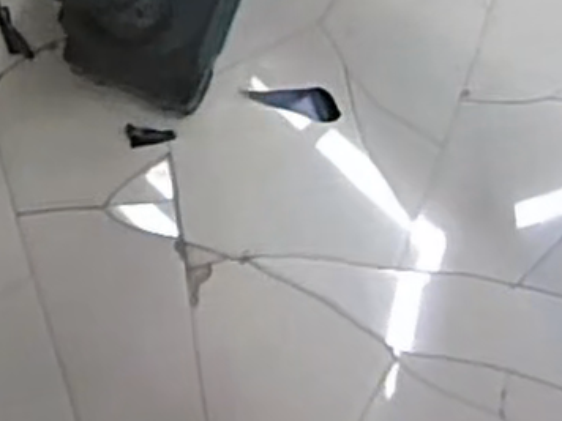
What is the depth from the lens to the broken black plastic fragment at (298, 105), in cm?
64.1
